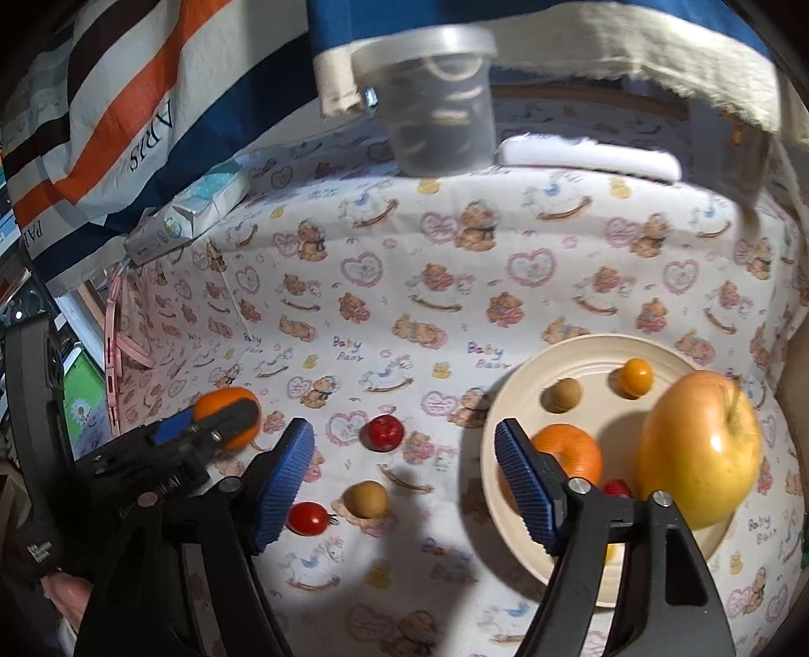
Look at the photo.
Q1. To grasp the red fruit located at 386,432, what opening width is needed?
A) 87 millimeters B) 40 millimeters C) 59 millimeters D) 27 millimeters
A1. D

